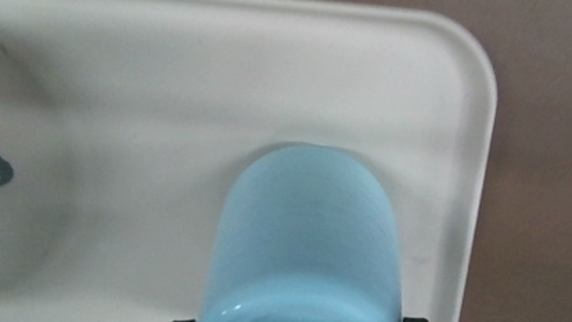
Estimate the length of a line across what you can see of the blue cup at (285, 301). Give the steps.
Real span ≈ 5.2 cm
Edges: (204, 301), (400, 301)
Span in pixels = 400 − 204 = 196 px
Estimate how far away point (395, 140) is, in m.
0.22
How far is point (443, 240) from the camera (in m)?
0.23
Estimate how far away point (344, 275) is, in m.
0.14
